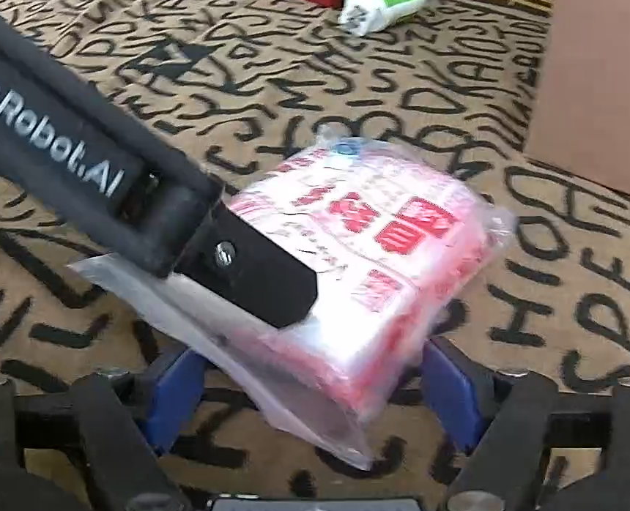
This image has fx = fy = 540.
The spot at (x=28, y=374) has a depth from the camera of 5.9 in.
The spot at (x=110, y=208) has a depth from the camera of 2.8 in.
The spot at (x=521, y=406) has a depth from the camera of 3.3 in.
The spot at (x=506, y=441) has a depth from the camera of 2.9 in.
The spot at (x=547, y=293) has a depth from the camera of 7.6 in.
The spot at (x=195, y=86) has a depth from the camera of 11.8 in.
